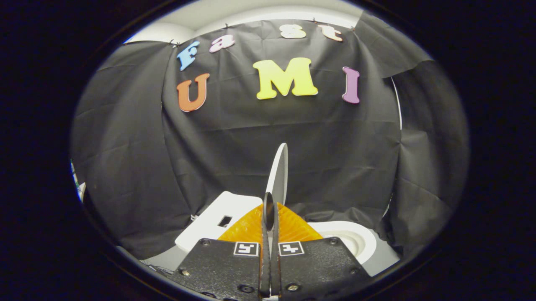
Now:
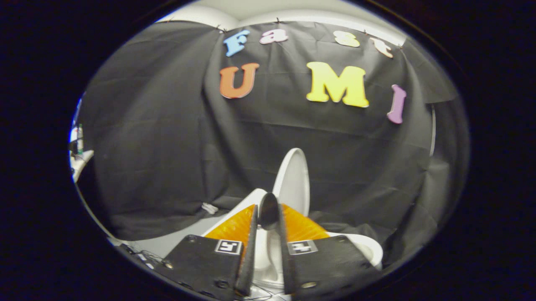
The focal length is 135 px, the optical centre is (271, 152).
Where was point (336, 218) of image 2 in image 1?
[320, 207]
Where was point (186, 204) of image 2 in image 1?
[175, 218]
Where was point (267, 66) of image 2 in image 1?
[217, 74]
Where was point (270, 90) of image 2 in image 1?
[222, 96]
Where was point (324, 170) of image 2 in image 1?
[290, 163]
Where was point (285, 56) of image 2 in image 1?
[233, 61]
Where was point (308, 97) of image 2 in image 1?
[258, 96]
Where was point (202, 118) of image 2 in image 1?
[168, 135]
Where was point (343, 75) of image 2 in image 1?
[288, 68]
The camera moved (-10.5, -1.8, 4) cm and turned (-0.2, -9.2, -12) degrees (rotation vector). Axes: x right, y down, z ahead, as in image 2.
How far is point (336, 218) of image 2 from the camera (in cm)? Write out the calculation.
Match in image 1: (320, 207)
Lens distortion: too large to triangulate
Depth by eye ≈ 96.6 cm
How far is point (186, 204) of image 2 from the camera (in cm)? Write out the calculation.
Match in image 1: (175, 218)
Lens distortion: too large to triangulate
Depth by eye ≈ 99.7 cm
